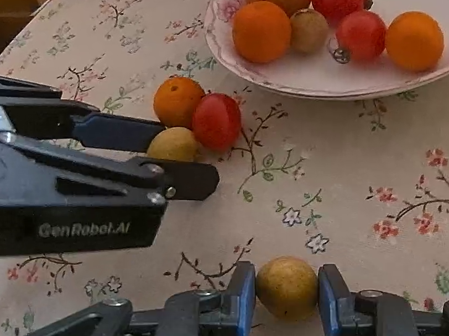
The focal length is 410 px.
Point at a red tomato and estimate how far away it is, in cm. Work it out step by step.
Location: (217, 115)
Endpoints: (208, 148), (226, 94)
Size in the image = sqrt((226 - 208)^2 + (148 - 94)^2) = 57 px
Physical size ≈ 2.9 cm
Depth = focal length * physical size / size in the image = 410 * 2.9 / 57 = 20.9 cm
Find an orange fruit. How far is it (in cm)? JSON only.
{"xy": [260, 25], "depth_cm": 21.3}
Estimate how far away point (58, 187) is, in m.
0.115
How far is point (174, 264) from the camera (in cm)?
19.1
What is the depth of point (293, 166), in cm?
20.7
